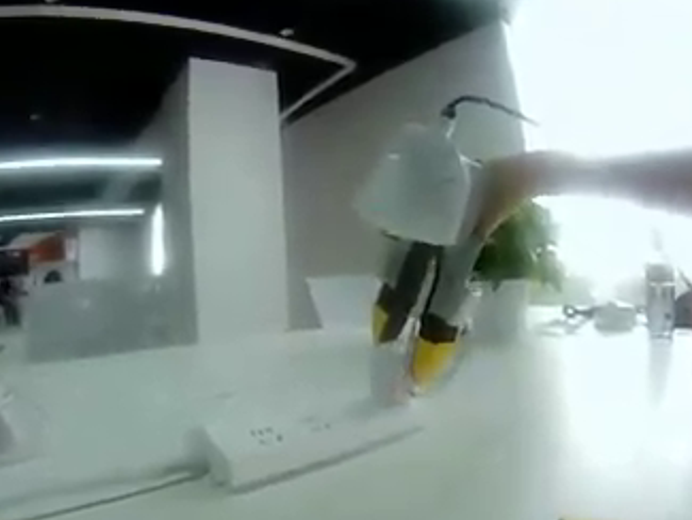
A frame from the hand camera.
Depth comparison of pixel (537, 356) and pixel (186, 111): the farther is pixel (186, 111).
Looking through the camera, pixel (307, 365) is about 737 mm away.
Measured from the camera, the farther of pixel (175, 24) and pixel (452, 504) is pixel (175, 24).
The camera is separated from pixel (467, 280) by 334 mm.
